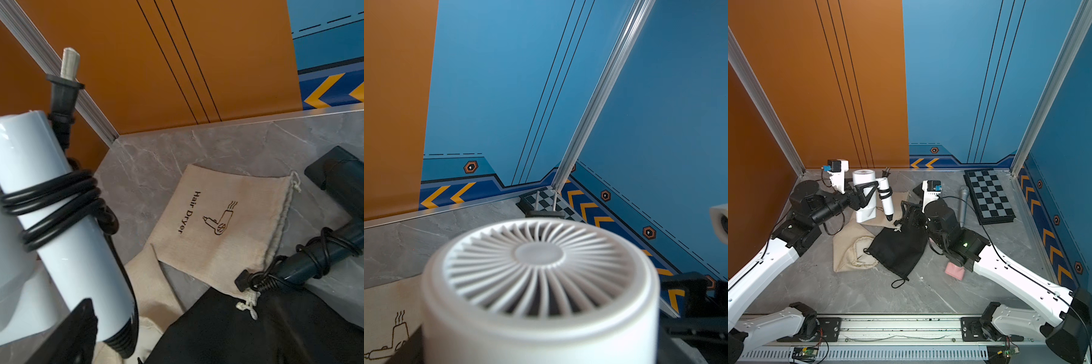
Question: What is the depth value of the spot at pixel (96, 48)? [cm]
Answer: 62.9 cm.

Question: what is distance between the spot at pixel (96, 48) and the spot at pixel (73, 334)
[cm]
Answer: 68.5 cm.

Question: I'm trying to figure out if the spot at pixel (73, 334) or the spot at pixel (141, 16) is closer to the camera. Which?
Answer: The spot at pixel (73, 334).

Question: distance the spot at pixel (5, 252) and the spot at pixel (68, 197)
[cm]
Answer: 5.1 cm.

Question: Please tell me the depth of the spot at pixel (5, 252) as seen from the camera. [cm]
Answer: 14.2 cm.

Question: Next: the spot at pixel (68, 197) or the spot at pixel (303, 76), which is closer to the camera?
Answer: The spot at pixel (68, 197).

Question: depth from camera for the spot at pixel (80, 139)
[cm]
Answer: 79.8 cm.

